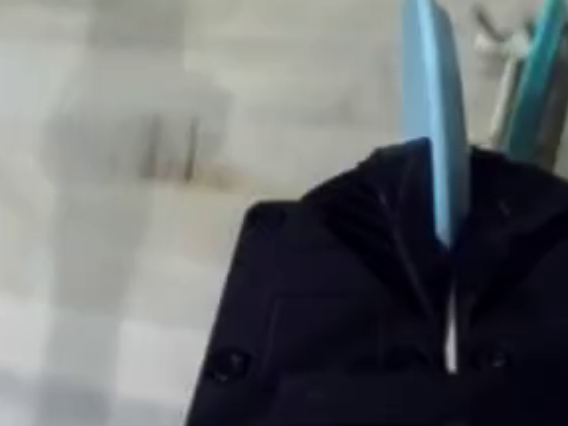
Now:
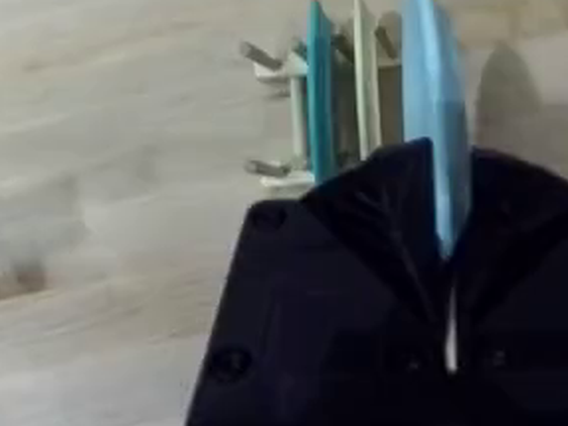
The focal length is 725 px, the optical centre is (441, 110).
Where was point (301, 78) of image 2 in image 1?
[519, 60]
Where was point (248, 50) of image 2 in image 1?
[477, 15]
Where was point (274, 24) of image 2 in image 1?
out of view
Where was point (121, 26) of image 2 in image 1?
out of view
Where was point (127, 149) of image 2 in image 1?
[337, 79]
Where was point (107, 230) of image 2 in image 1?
[297, 149]
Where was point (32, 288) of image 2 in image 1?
[220, 180]
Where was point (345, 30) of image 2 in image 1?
out of view
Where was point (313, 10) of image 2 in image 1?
out of view
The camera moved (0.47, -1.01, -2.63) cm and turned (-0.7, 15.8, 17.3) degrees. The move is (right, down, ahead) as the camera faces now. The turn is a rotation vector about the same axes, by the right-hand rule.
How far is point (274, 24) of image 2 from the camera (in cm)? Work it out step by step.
Match in image 1: out of view, so can't triangulate
Depth ≈ 47.5 cm
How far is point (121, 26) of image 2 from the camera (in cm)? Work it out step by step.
Match in image 1: out of view, so can't triangulate
Depth ≈ 48.2 cm
